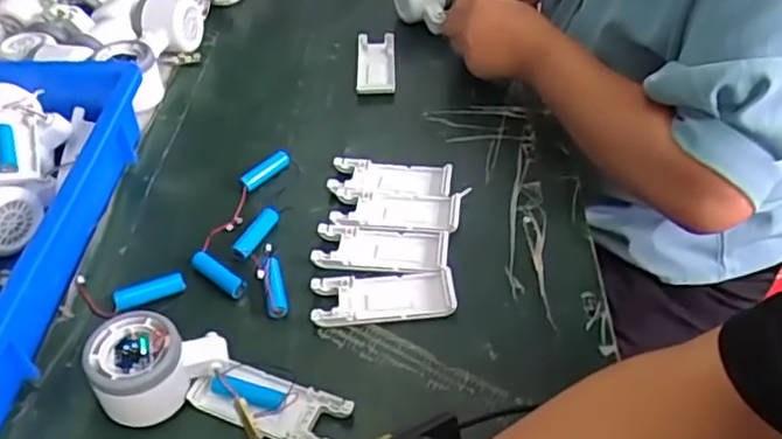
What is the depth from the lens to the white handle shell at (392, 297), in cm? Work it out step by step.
Edges: (310, 313), (457, 301)
Actual size across the view: about 10.8 cm
Apparent size = sqrt((457 - 310)^2 + (313 - 301)^2) = 147 px
Focal length: about 690 px
Distance = focal length * actual size / apparent size = 690 * 10.8 / 147 = 50.7 cm
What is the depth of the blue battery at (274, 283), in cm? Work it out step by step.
Edges: (269, 256), (280, 318)
Actual size across the view: about 4.6 cm
Apparent size = sqrt((280 - 269)^2 + (318 - 256)^2) = 63 px
Distance = focal length * actual size / apparent size = 690 * 4.6 / 63 = 50.4 cm
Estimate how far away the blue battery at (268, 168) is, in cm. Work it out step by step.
Edges: (243, 185), (288, 154)
Actual size across the view: about 4.9 cm
Apparent size = sqrt((288 - 243)^2 + (185 - 154)^2) = 55 px
Distance = focal length * actual size / apparent size = 690 * 4.9 / 55 = 61.5 cm
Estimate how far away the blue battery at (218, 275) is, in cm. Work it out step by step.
Edges: (193, 255), (243, 293)
Actual size across the view: about 4.8 cm
Apparent size = sqrt((243 - 193)^2 + (293 - 255)^2) = 63 px
Distance = focal length * actual size / apparent size = 690 * 4.8 / 63 = 52.6 cm
